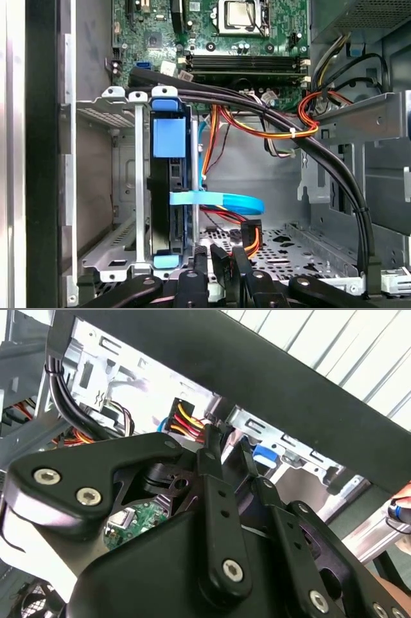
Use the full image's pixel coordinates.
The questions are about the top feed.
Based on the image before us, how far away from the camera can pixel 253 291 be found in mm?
95

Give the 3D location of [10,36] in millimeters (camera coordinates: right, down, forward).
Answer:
(-246, -153, 318)

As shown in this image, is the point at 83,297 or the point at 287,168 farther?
the point at 287,168

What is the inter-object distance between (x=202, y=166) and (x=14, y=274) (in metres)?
0.281

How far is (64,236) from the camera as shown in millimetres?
156

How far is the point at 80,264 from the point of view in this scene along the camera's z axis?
0.165m

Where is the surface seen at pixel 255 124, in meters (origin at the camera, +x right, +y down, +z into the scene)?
(0.065, -0.043, 0.331)

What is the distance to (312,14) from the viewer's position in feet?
1.074

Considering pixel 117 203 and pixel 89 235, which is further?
pixel 117 203

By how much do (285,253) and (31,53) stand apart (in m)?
0.254

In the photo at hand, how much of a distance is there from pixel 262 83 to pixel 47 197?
25.1cm

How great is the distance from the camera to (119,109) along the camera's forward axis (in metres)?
0.200

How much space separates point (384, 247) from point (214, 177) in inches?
7.43

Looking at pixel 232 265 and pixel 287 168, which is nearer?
pixel 232 265

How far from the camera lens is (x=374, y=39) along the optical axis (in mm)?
323

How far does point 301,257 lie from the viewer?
0.229 meters

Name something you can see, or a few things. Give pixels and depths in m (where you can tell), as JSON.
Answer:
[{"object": "metal cage", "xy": [123, 186], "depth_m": 0.317}, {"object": "disk", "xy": [159, 212], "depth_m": 0.173}, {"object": "light blue cable", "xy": [225, 201]}]

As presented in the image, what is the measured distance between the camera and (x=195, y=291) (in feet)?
0.305
